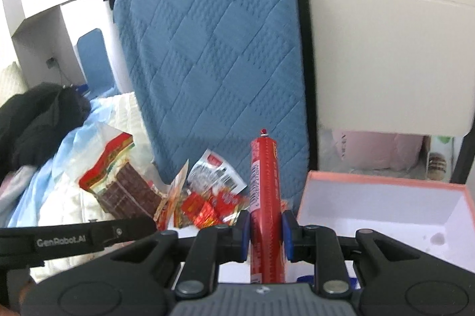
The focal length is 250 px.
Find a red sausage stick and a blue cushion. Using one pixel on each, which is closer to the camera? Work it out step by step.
Red sausage stick: pixel (265, 190), depth ≈ 14.7 cm
Blue cushion: pixel (210, 50), depth ≈ 35.7 cm
Compare the depths: 14.7 < 35.7
Closer: red sausage stick
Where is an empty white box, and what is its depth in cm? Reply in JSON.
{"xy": [460, 217], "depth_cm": 32.9}
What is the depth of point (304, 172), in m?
0.44
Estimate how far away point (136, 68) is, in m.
0.42
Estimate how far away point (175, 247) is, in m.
0.09
